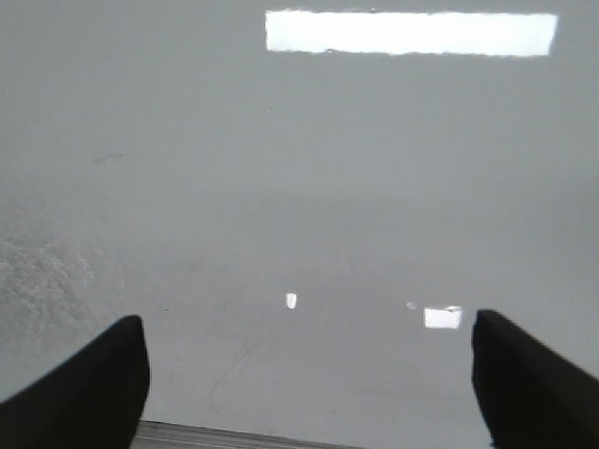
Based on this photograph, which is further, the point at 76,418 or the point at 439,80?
the point at 439,80

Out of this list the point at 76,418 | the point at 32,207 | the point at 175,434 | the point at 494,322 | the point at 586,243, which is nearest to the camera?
the point at 76,418

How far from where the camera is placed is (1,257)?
0.35 metres

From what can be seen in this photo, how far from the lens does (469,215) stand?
0.31 meters

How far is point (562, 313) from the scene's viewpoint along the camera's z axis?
0.985ft

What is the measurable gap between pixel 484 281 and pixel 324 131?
135 millimetres

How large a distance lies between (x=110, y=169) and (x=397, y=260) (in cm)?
19.6

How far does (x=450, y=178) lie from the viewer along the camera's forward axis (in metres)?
0.31

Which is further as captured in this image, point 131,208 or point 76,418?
point 131,208

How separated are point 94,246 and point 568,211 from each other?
0.30m

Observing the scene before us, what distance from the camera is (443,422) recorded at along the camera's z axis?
305 mm

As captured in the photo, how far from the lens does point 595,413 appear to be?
76mm

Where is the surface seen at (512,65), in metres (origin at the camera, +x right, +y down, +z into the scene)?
(0.132, -0.098, 0.312)

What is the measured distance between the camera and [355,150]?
0.32 meters

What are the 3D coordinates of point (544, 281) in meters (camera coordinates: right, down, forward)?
(0.146, 0.034, 0.303)

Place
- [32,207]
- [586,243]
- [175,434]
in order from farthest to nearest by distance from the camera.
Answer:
[32,207] → [175,434] → [586,243]

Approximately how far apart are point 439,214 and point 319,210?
7.4 cm

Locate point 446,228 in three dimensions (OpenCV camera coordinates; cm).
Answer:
(9.1, 0.2, 31.2)

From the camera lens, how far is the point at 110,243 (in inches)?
13.29

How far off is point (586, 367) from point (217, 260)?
0.751ft

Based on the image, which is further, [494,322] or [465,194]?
[465,194]

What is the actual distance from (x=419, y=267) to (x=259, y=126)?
136 mm

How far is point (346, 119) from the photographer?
1.060ft
